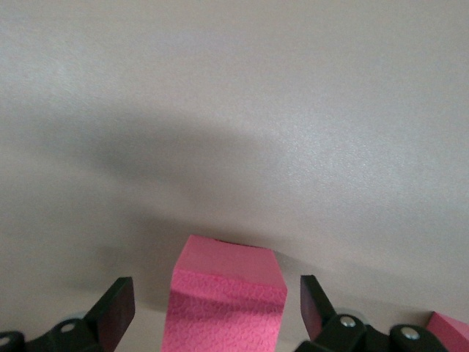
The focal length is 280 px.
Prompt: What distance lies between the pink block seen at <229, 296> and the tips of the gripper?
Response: 0.022 m

